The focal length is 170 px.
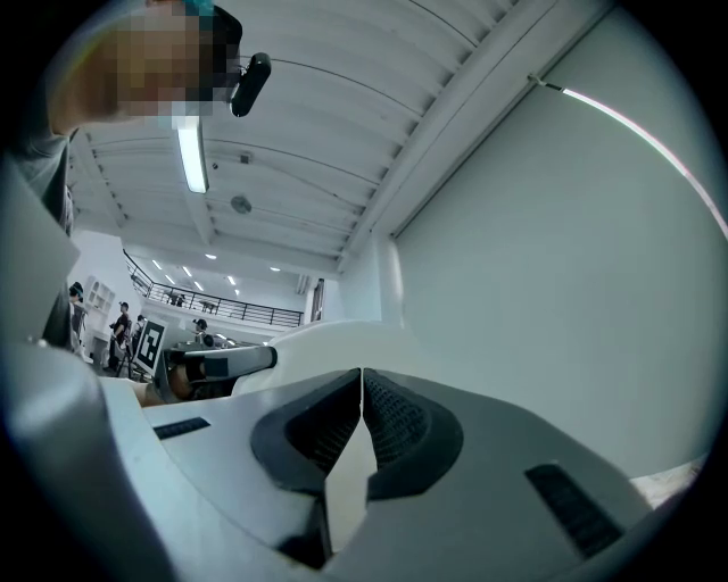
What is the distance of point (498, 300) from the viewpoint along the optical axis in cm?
67.2

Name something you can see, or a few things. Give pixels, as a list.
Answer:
- cushion (330, 340)

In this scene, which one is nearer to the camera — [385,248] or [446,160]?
[446,160]

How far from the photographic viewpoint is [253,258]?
207.4cm

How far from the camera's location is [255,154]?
1.139 m

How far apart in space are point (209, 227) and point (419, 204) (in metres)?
2.489

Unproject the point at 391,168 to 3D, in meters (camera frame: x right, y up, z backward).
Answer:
(0.239, 1.061, -1.309)

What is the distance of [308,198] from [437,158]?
1.267 meters

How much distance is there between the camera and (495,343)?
644mm

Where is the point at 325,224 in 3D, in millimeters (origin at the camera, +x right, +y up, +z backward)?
(-460, 793, -1967)

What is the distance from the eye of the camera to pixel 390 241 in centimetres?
168.0

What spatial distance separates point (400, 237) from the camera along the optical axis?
159.3cm

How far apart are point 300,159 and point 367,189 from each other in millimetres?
687

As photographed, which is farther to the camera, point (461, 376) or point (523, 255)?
point (461, 376)

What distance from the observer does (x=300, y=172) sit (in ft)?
4.474

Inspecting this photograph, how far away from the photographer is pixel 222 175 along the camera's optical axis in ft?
4.080

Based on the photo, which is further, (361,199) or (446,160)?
(361,199)

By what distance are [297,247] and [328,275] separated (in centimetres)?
60.2
